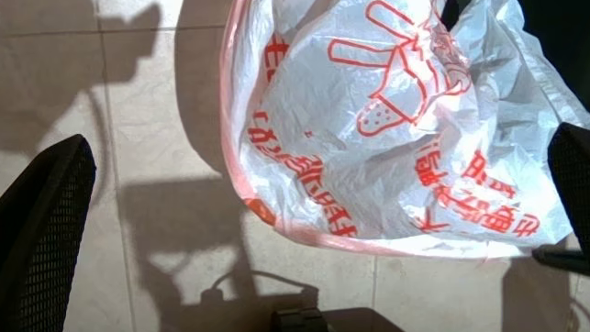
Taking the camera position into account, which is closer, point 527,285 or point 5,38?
point 5,38

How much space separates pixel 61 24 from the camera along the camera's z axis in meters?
0.58

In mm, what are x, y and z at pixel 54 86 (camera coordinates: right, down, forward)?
(-247, -81, 601)

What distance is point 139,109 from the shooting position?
630 millimetres

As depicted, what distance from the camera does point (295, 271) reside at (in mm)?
742

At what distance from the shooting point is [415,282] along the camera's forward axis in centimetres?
79.0

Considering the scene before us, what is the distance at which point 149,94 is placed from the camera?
2.059 ft

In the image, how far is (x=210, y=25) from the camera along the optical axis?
0.62 metres

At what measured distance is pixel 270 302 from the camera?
747 millimetres

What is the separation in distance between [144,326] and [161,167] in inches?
8.13

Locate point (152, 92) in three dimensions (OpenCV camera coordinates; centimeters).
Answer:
(-15.2, -7.8, 62.8)

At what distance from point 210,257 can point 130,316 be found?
0.397 feet

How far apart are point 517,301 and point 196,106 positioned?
52.7cm

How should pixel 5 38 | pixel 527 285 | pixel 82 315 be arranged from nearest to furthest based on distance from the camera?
pixel 5 38, pixel 82 315, pixel 527 285

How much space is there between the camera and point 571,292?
0.86 meters

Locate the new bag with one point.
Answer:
(397, 113)

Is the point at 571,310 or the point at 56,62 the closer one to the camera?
the point at 56,62

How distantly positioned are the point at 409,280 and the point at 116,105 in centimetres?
43.4
